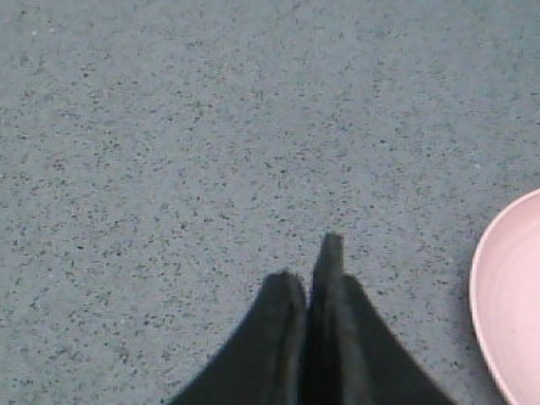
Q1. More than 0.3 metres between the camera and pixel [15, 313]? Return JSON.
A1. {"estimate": true}

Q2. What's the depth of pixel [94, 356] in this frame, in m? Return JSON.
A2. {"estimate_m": 0.350}

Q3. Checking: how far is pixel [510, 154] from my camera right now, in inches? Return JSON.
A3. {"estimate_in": 18.0}

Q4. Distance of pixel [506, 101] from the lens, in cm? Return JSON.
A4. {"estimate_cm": 49.5}

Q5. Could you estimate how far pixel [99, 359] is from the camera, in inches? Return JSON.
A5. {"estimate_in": 13.8}

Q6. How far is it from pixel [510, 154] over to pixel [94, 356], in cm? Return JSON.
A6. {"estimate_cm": 28.7}

